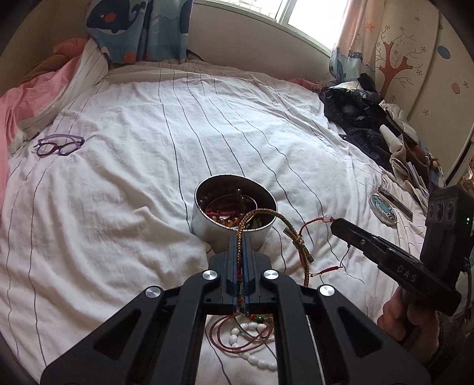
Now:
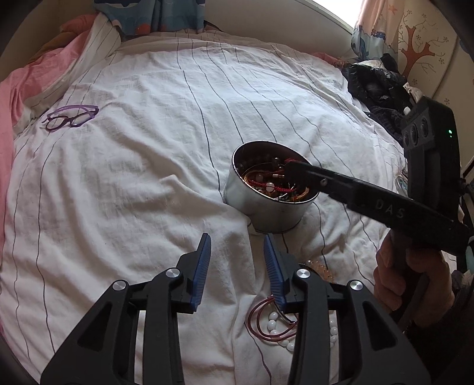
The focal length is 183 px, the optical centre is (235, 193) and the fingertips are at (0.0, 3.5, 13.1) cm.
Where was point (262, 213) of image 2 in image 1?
[221, 240]
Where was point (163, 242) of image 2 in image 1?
[136, 264]
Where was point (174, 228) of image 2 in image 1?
[145, 253]
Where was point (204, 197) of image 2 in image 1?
[171, 227]
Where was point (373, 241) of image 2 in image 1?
[341, 261]
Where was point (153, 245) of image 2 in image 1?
[127, 266]
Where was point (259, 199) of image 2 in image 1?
[217, 229]
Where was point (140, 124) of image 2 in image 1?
[119, 158]
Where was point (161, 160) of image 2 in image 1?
[135, 193]
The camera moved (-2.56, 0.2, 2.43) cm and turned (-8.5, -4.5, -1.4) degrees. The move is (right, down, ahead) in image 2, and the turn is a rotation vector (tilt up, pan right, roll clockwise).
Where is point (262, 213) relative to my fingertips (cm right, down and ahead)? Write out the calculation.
Same point in image 1: (221, 240)
Lens distortion: small
With the camera's turn undone = (221, 240) rotated by (8.5, 4.5, 1.4) degrees = (235, 212)
Shift in x = 235 - 262 = -27 px
Pixels from centre = 235 - 235 = 0 px
Depth = (focal length * move right - pixels from centre * move ahead) / shift = (183 * (-2.56) - 0 * 2.43) / (-27) = (-468.48 - 0) / (-27) = -468.48 / (-27) = 17.4 cm
Right of the camera = (x - centre x) * depth / focal length = (262 - 235) * 17.4 / 183 = 2.6 cm
Down from the camera = (y - centre y) * depth / focal length = (213 - 193) * 17.4 / 183 = 1.9 cm
From the fingertips = (right, down, depth) - fingertips = (2.6, 1.9, 17.4) - (0.0, 3.5, 13.1) = (2.6, -1.6, 4.3) cm
Between the fingers? no
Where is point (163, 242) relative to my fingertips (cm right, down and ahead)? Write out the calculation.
Same point in image 1: (136, 264)
Lens distortion: too large to triangulate
Estimated depth ≈ 14.3 cm
Right of the camera ≈ -6.1 cm
Down from the camera ≈ 4.2 cm
From the fingertips = (right, down, depth) - fingertips = (-6.1, 4.2, 14.3) - (0.0, 3.5, 13.1) = (-6.1, 0.7, 1.2) cm
Between the fingers? no
